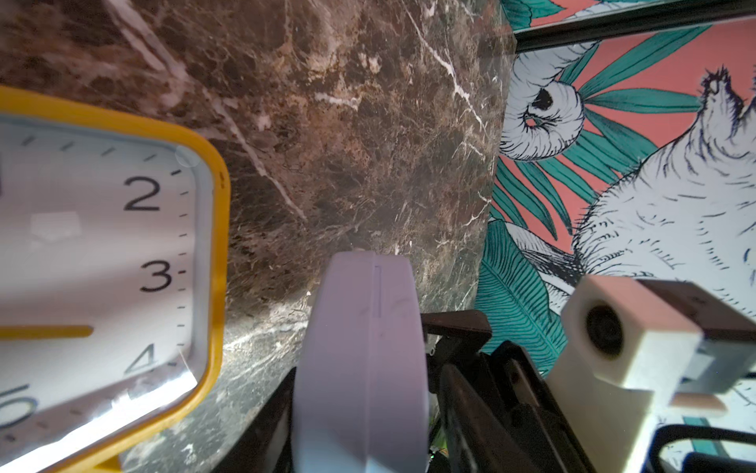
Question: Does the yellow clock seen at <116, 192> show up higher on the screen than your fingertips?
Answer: Yes

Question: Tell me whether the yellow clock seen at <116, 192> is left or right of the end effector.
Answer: Left

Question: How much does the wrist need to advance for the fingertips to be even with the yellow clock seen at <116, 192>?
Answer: Around 16 mm

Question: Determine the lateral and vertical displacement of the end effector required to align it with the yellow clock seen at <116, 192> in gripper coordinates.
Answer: Left 79 mm and up 61 mm

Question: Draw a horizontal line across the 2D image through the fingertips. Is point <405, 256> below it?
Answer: No

